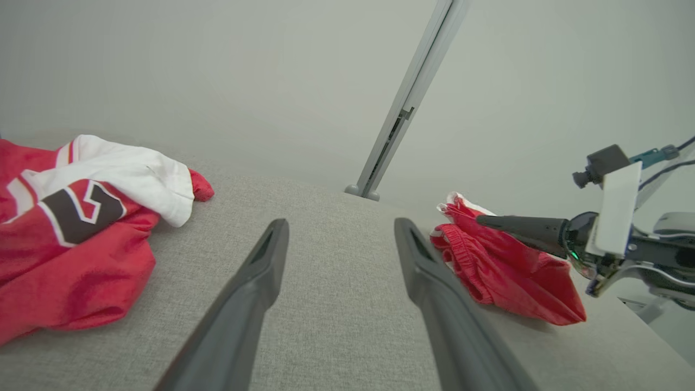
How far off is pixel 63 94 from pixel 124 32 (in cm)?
22.0

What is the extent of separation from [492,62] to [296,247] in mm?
676

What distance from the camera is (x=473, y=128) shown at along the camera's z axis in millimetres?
734

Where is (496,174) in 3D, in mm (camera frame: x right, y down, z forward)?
(455, -42, 811)

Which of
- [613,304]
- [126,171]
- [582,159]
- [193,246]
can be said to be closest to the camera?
[126,171]

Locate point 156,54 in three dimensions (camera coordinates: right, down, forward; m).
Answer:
(-0.419, -0.294, 0.568)

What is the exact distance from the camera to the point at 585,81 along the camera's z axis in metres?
0.69

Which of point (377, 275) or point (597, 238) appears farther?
point (377, 275)

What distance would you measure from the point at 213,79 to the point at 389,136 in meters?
0.45

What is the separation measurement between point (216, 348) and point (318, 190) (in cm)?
35.2

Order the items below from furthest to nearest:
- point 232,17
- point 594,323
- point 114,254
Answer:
point 232,17, point 594,323, point 114,254

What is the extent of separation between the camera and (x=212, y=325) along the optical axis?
61 millimetres

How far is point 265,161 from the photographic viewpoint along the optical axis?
719 millimetres

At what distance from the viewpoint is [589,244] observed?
210mm

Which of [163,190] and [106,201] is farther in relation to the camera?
[163,190]

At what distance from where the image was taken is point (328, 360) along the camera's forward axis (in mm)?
184

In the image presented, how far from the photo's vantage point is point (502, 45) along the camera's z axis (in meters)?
0.64

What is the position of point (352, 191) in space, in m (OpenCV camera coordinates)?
(0.016, 0.009, 0.782)

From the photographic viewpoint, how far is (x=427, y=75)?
0.66m

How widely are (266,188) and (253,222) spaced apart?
0.08m

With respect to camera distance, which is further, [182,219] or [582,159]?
[582,159]

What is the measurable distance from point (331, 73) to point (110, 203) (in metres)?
0.55

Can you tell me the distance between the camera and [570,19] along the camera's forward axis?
0.61 metres
